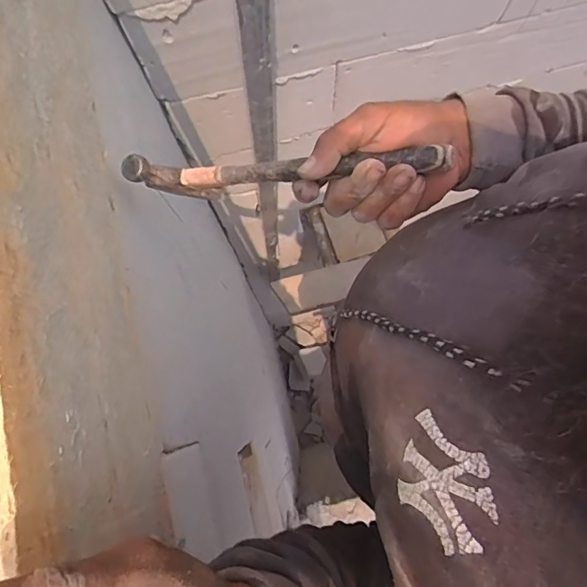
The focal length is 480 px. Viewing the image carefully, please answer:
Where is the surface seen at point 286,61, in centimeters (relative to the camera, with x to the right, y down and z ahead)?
(-1.1, -38.6, 79.9)

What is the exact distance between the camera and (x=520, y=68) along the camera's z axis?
1018mm

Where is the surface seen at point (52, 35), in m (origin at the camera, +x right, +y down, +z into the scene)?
(-0.162, -0.173, 0.323)

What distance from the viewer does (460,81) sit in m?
1.000

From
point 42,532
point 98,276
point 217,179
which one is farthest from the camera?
point 217,179

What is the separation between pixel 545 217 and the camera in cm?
27.3

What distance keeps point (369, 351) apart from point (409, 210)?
11.8cm

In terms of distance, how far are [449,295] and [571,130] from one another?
0.637ft

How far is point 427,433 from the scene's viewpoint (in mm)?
264

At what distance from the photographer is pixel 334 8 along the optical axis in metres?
0.719

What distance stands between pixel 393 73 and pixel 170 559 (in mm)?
927

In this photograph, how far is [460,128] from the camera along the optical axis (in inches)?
14.83

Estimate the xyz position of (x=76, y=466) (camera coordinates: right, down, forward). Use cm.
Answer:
(-9.6, 7.7, 21.3)

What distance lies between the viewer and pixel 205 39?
0.709m

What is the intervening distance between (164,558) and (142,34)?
684mm

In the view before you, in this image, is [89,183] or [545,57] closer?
[89,183]

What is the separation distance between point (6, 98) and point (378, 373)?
0.279 m

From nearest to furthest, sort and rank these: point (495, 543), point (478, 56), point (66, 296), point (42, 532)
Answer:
point (42, 532), point (495, 543), point (66, 296), point (478, 56)

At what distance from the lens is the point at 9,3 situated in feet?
0.875

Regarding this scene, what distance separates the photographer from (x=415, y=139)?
1.198 ft

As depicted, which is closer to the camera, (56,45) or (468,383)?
(468,383)

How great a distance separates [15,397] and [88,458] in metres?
0.059

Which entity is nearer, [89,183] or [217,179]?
[89,183]
